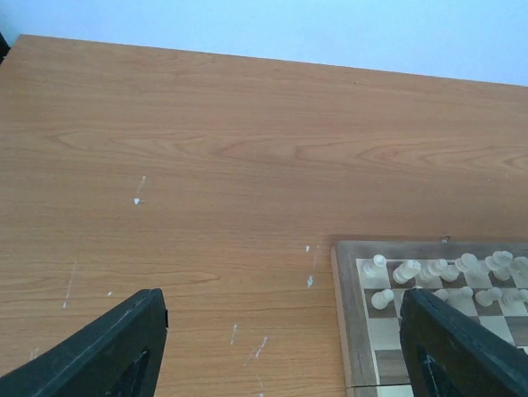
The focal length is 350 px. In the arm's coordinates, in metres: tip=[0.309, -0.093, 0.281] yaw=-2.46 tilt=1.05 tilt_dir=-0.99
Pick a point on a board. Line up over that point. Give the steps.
Board: at (372, 357)
Going straight down, the gripper lands at: (233, 390)
Gap right in the image: about 0.127 m
Gap up in the image: about 0.027 m
Image right, in the arm's axes = (cos(yaw), sin(yaw)) = (cos(-2.46), sin(-2.46)) = (-0.777, -0.630)
Image up, in the arm's axes = (-sin(yaw), cos(yaw)) = (0.630, -0.777)
Move = gap right * image right + gap up * image up = 0.127 * (-0.777, -0.630) + 0.027 * (0.630, -0.777) = (-0.082, -0.101) m
Target = tip + move = (0.309, -0.093) + (-0.082, -0.101) = (0.227, -0.194) m
Distance to move = sqrt((-0.082)^2 + (-0.101)^2) = 0.130 m
Lined up before moving (within 0.02 m)? 0.130 >= 0.02, so no
